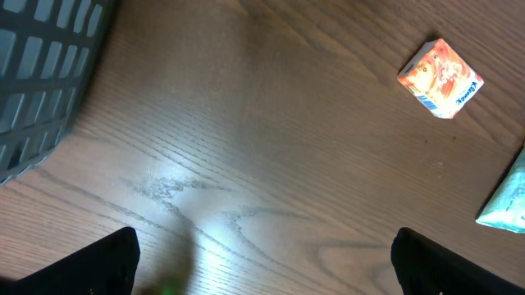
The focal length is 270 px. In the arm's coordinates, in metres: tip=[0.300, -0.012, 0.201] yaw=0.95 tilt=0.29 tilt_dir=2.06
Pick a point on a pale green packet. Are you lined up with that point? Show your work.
Pale green packet: pixel (502, 215)
Spot straight below the gripper: (239, 142)
Error right in the image ≈ 0.355 m
Error up in the image ≈ -0.106 m
Image right, in the arm's axes = (cos(yaw), sin(yaw)) = (cos(0.95), sin(0.95)) = (0.582, 0.813)
Image up, in the arm's axes = (-sin(yaw), cos(yaw)) = (-0.813, 0.582)
Move = error right × image right + error up × image up = 0.355 × (0.582, 0.813) + (-0.106) × (-0.813, 0.582) = (0.293, 0.227) m
Target = tip + move = (0.300, -0.012) + (0.293, 0.227) = (0.593, 0.215) m
Length of the move = √(0.293² + 0.227²) = 0.371 m
Lined up (within 0.02 m)? 0.371 ≥ 0.02, so no
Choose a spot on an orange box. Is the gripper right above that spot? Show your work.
Orange box: pixel (438, 77)
Spot straight below the gripper: (239, 142)
Error right in the image ≈ 0.209 m
Error up in the image ≈ 0.073 m
Image right, in the arm's axes = (cos(yaw), sin(yaw)) = (cos(0.95), sin(0.95)) = (0.582, 0.813)
Image up, in the arm's axes = (-sin(yaw), cos(yaw)) = (-0.813, 0.582)
Move = error right × image right + error up × image up = 0.209 × (0.582, 0.813) + 0.073 × (-0.813, 0.582) = (0.062, 0.212) m
Target = tip + move = (0.300, -0.012) + (0.062, 0.212) = (0.362, 0.200) m
Length of the move = √(0.062² + 0.212²) = 0.221 m
Lined up (within 0.02 m)? 0.221 ≥ 0.02, so no
